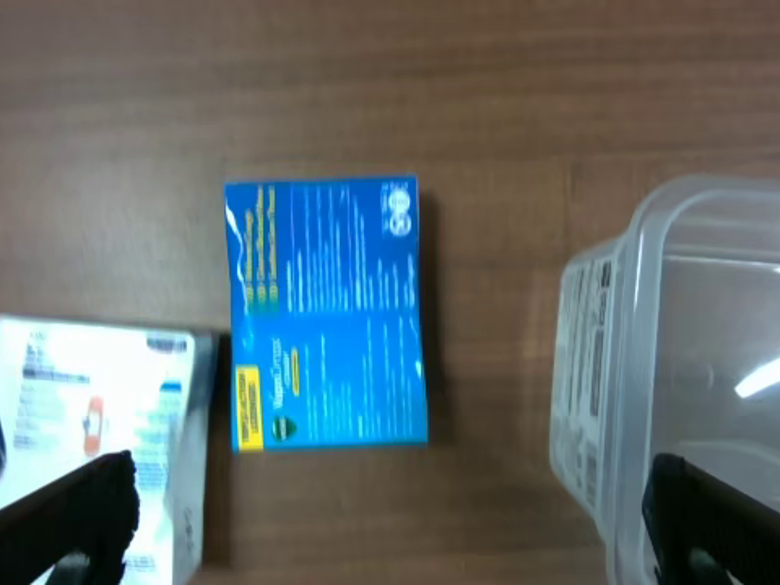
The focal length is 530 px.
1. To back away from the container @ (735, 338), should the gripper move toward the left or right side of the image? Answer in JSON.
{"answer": "left"}
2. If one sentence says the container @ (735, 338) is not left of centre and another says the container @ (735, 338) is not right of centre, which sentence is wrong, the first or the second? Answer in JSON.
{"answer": "the second"}
